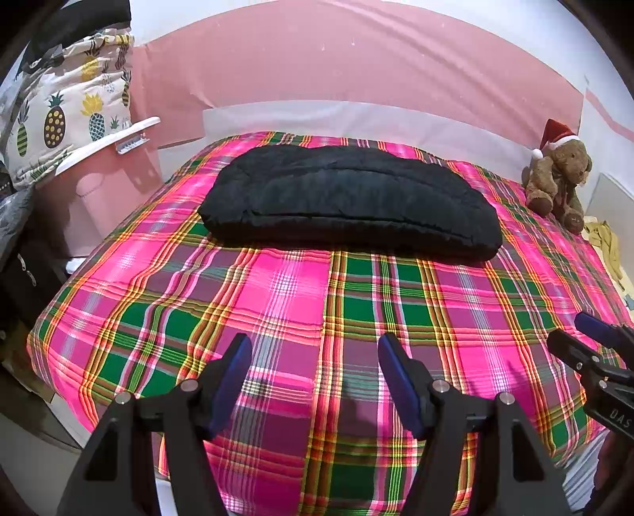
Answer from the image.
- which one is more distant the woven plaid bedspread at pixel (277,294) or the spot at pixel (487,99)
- the spot at pixel (487,99)
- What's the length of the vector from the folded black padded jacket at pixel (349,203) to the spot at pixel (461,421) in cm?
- 29.3 cm
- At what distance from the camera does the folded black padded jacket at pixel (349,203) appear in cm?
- 31.2 cm
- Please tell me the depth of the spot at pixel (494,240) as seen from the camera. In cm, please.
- 32.2 cm
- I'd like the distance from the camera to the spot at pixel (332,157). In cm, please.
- 36.4 cm
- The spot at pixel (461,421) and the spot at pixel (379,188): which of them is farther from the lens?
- the spot at pixel (379,188)
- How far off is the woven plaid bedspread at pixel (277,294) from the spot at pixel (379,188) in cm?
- 19.5 cm
